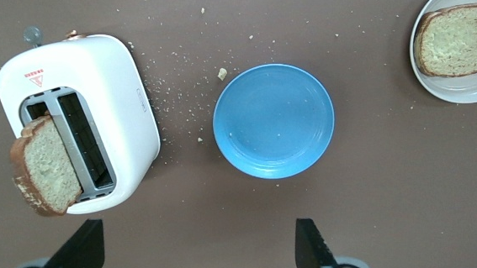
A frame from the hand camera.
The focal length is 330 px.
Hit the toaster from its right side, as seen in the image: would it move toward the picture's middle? no
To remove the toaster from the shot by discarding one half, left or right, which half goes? left
